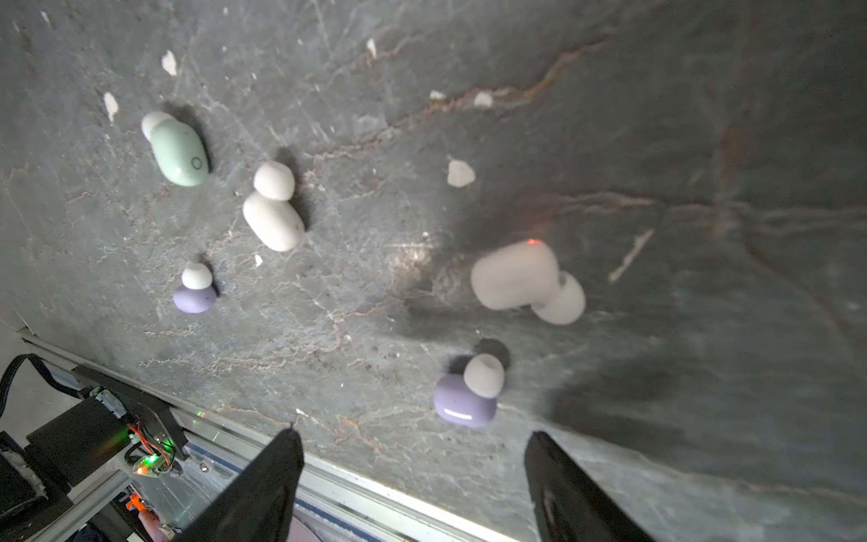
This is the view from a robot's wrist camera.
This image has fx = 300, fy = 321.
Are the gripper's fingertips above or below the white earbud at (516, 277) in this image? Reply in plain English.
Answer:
In the image, the gripper's fingertips are below the white earbud at (516, 277).
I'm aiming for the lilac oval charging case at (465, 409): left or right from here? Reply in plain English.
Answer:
Relative to my fingers, the lilac oval charging case at (465, 409) is on my right.
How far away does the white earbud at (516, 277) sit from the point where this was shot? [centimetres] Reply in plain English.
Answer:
The camera's distance to the white earbud at (516, 277) comes out to 7.5 centimetres.
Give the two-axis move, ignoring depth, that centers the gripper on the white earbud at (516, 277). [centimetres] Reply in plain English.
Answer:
The alignment correction needed for the white earbud at (516, 277) in the tool frame is 2.6 centimetres to the right and 5.2 centimetres up.
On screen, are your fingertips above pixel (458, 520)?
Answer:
Yes.
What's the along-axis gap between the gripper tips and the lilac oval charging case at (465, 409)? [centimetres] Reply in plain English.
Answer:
Ignoring sideways offset, the lilac oval charging case at (465, 409) is ahead of the fingertips along the tool axis by 0.8 centimetres.
